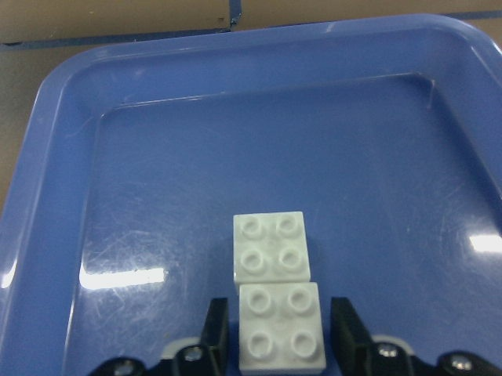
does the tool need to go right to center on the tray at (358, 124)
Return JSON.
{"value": true}

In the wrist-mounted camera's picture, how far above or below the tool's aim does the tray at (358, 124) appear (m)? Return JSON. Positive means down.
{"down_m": -0.089}

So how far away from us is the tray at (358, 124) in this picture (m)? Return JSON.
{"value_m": 0.221}

